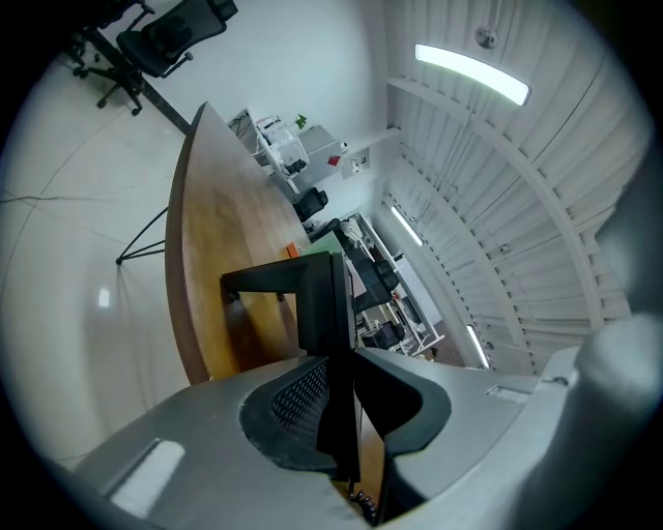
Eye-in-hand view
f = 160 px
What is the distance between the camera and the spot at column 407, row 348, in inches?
About 117.1 inches from the camera.
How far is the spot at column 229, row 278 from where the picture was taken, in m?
That's 0.117 metres.
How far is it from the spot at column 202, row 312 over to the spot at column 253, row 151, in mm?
My estimate is 2155 millimetres.
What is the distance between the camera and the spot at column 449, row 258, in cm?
The camera is 285.2 centimetres from the spot at column 449, row 258.
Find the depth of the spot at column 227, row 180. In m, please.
0.202 metres from the camera.
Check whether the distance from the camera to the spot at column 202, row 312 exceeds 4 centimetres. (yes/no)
Yes
